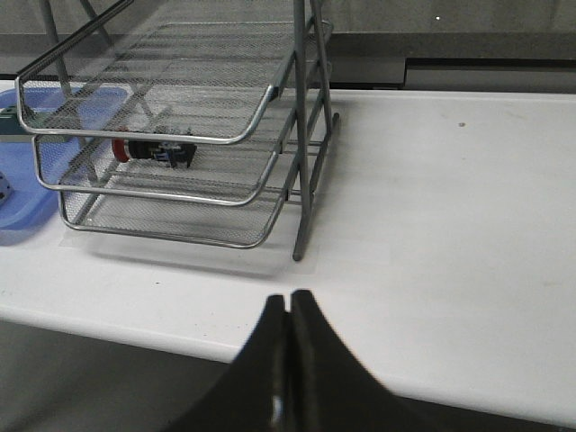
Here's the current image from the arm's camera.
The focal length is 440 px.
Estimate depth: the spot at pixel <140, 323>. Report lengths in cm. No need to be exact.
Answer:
about 44cm
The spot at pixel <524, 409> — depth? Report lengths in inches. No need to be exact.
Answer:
about 14in
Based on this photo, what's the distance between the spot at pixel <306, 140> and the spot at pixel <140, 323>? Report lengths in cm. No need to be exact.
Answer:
about 25cm
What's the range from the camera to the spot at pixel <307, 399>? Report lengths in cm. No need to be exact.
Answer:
about 7cm
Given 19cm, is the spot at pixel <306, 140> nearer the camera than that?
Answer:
no
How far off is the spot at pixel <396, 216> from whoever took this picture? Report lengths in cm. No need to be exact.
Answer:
about 51cm
